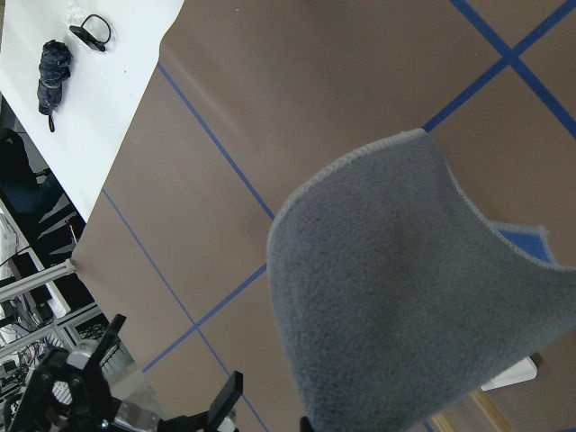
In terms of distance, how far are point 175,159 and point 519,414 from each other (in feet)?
2.247

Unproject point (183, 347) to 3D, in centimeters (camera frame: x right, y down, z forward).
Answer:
(-26.1, 32.9, 102.7)

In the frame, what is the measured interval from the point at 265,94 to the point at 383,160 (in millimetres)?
410

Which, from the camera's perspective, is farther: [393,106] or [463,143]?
[393,106]

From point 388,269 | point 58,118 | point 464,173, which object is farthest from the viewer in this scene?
point 58,118

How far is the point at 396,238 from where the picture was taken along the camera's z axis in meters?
0.230

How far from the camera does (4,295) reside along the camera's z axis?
1.124 metres

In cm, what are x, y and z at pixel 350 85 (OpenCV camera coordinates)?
(7.8, -16.4, 53.0)

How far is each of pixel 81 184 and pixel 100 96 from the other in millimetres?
341

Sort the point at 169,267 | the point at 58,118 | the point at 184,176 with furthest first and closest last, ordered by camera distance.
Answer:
the point at 58,118 → the point at 169,267 → the point at 184,176

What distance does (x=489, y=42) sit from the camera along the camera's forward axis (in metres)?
0.423

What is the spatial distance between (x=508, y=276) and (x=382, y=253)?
0.079m

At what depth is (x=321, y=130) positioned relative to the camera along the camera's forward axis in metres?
0.578

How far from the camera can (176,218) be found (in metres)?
0.859

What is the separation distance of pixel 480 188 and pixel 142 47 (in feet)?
2.508

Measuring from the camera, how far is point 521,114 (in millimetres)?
427

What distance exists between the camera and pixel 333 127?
0.566 metres

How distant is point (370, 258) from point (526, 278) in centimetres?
9.9

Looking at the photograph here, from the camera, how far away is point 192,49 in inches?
26.52

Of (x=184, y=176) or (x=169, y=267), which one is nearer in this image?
(x=184, y=176)

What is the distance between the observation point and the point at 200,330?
951mm

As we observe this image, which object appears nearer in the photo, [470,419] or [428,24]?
[428,24]

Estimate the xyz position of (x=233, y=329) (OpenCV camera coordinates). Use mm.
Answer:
(-116, 241, 869)
